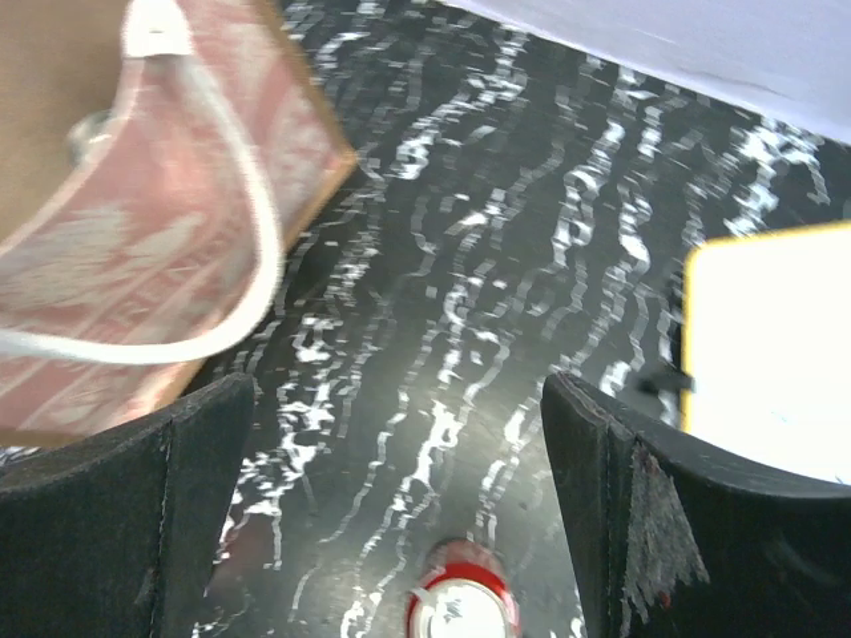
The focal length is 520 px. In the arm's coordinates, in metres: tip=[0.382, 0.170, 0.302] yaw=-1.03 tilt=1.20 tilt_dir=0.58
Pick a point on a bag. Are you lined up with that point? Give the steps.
Bag: at (146, 265)
Spot straight below the gripper: (442, 455)
Offset right in the image ≈ -0.165 m
Offset up in the image ≈ 0.099 m
Image right, in the arm's axes = (cos(yaw), sin(yaw)) = (cos(-1.03), sin(-1.03)) = (0.515, -0.857)
Image up, in the arm's axes = (-sin(yaw), cos(yaw)) = (0.857, 0.515)
Move = offset right × image right + offset up × image up = -0.165 × (0.515, -0.857) + 0.099 × (0.857, 0.515) = (0.000, 0.192) m
Goal = tip + move = (0.382, 0.170) + (0.000, 0.192) = (0.382, 0.362) m
Distance to move = √(0.000² + 0.192²) = 0.192 m
Lined up (within 0.02 m)? 0.192 ≥ 0.02, so no
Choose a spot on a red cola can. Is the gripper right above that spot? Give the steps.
Red cola can: at (462, 598)
Spot straight below the gripper: (442, 455)
Offset right in the image ≈ 0.014 m
Offset up in the image ≈ -0.085 m
Image right, in the arm's axes = (cos(yaw), sin(yaw)) = (cos(-1.03), sin(-1.03)) = (0.515, -0.857)
Image up, in the arm's axes = (-sin(yaw), cos(yaw)) = (0.857, 0.515)
Move = offset right × image right + offset up × image up = 0.014 × (0.515, -0.857) + (-0.085) × (0.857, 0.515) = (-0.066, -0.056) m
Goal = tip + move = (0.382, 0.170) + (-0.066, -0.056) = (0.316, 0.114) m
Distance to move = √((-0.066)² + (-0.056)²) = 0.087 m
Lined up (within 0.02 m)? 0.087 ≥ 0.02, so no
